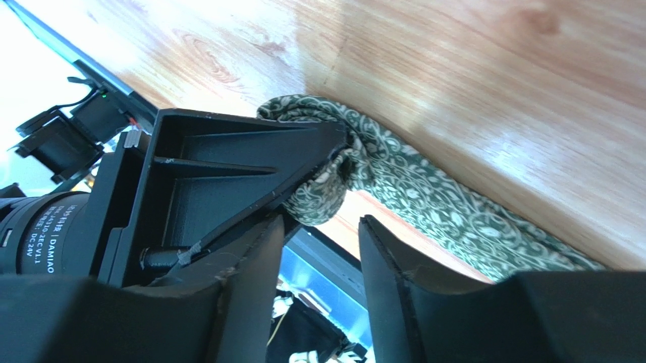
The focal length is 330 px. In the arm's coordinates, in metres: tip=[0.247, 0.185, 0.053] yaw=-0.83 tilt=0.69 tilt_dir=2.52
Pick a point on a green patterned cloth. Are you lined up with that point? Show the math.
Green patterned cloth: pixel (380, 167)
Going straight down, the gripper lands at: (361, 168)
Offset right in the image ~ 0.008 m
Offset up in the image ~ 0.006 m
Image right, in the arm's axes = (cos(yaw), sin(yaw)) = (cos(-0.83), sin(-0.83)) = (0.675, -0.738)
Image up, in the arm's axes = (-sin(yaw), cos(yaw)) = (0.738, 0.675)
Move = offset right * image right + offset up * image up = 0.008 * (0.675, -0.738) + 0.006 * (0.738, 0.675) = (0.010, -0.002) m
New position = tip + move = (0.247, 0.185) + (0.010, -0.002) = (0.257, 0.183) m
Length of the move = sqrt(0.010**2 + (-0.002)**2) = 0.010 m
Lined up (within 0.02 m)? 0.010 < 0.02, so yes
